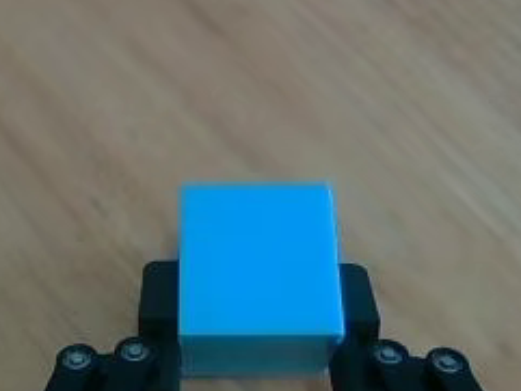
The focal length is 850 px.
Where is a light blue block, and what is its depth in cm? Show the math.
Pixel: (258, 243)
Edges: (261, 184), (261, 374)
Size in pixels = 374 − 184 = 190 px
Physical size ≈ 3.6 cm
Distance from the camera = focal length × physical size ÷ size in pixels = 850 × 3.6 ÷ 190 = 16.1 cm
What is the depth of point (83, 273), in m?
0.189
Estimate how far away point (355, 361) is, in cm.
15.1
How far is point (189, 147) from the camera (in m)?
0.210
